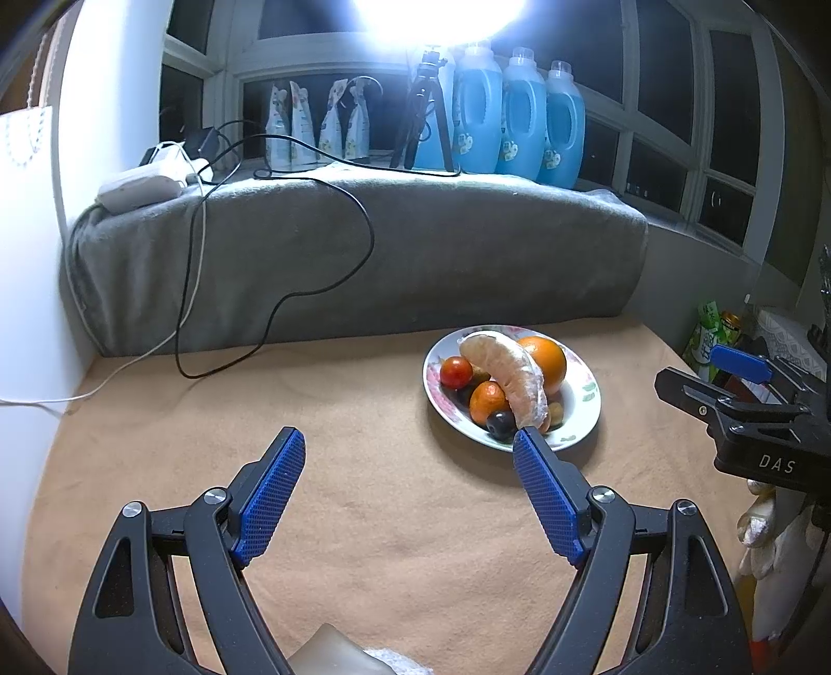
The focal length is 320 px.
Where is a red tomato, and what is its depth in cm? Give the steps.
Position in the image: (457, 371)
Opposite edges: (451, 388), (461, 357)
Span in pixels = √((461 − 451)² + (388 − 357)²) = 33 px
True span ≈ 3.0 cm
Distance = focal length × true span ÷ span in pixels = 320 × 3.0 ÷ 33 = 29.1 cm
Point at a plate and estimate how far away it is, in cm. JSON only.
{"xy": [581, 392], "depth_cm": 28.6}
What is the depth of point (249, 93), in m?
0.688
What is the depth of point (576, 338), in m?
0.401
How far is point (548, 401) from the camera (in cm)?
29.8
